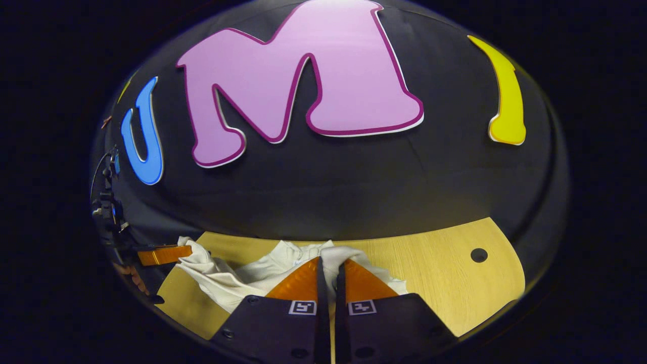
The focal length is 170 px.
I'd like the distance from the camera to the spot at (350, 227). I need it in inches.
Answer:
about 14.5 in
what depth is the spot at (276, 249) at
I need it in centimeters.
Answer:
about 42.1 cm
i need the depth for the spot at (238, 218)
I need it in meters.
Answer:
about 0.380 m
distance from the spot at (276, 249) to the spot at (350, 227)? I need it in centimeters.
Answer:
about 22.7 cm
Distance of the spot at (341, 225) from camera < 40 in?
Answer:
yes
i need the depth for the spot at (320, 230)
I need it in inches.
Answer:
about 15.1 in
